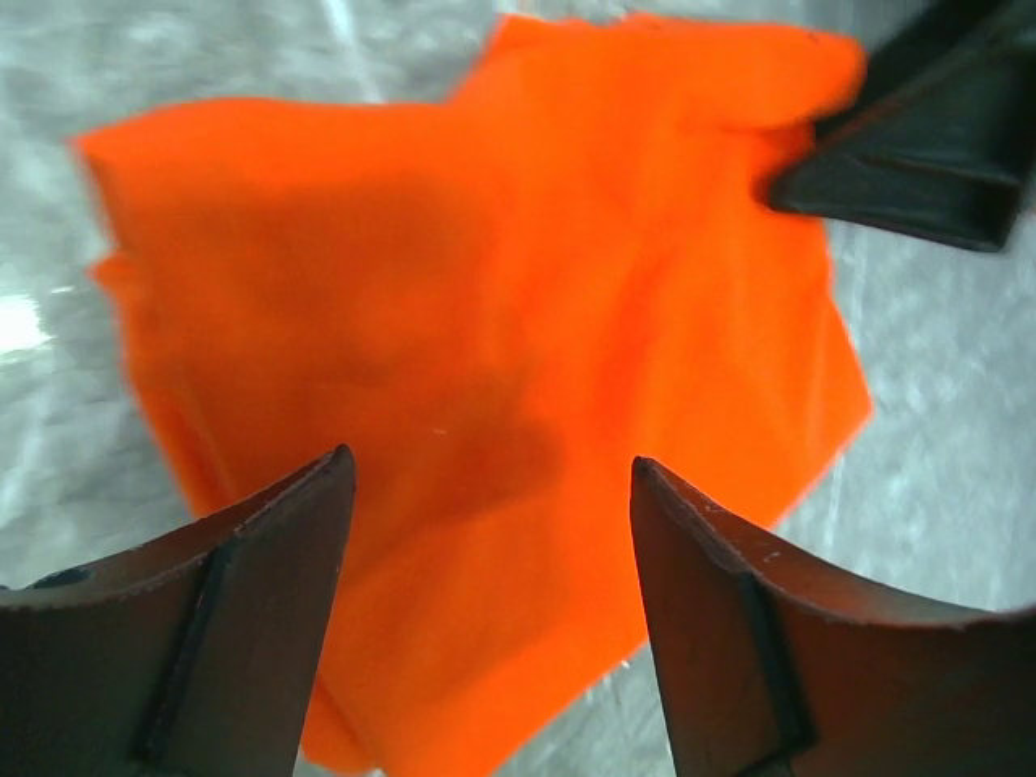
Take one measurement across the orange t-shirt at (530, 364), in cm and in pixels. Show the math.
True size ≈ 19.5 cm
Edge pixels: (458, 90), (611, 669)
Size in pixels = √((611 - 458)² + (669 - 90)²) = 599 px
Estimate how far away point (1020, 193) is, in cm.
19.9
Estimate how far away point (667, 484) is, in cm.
12.1
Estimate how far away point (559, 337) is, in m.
0.20
